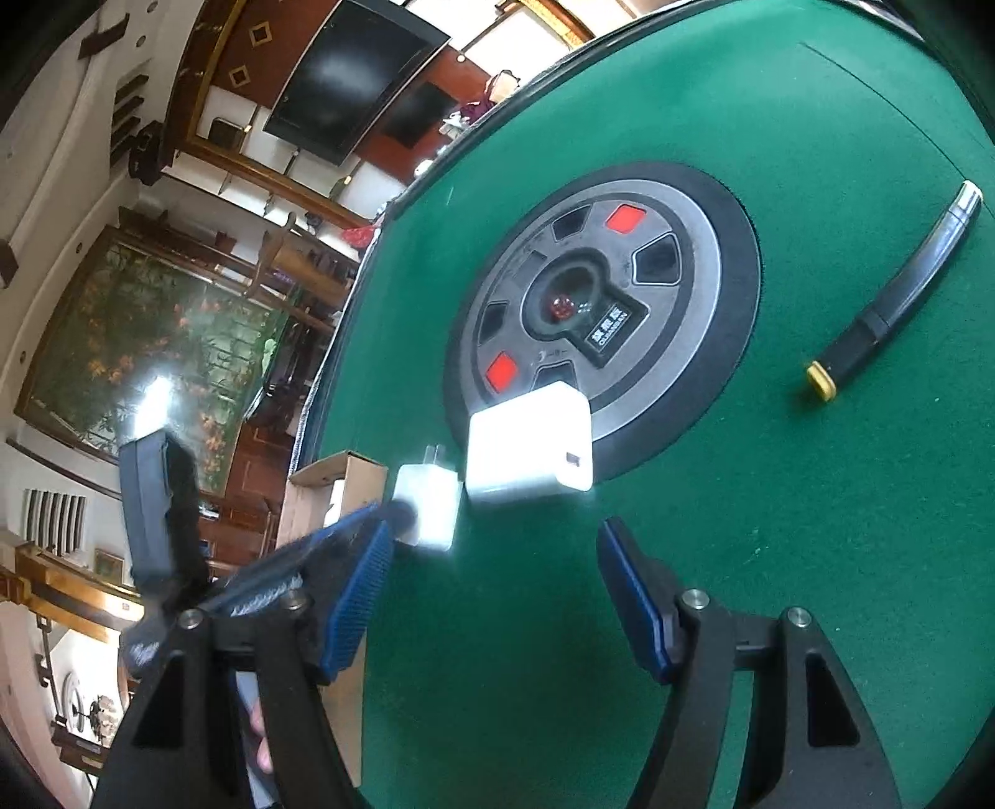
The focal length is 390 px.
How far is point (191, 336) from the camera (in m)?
2.325
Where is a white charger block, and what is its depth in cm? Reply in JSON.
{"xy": [527, 445], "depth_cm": 15.8}
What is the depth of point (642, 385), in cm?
15.4
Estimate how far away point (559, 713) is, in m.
0.124
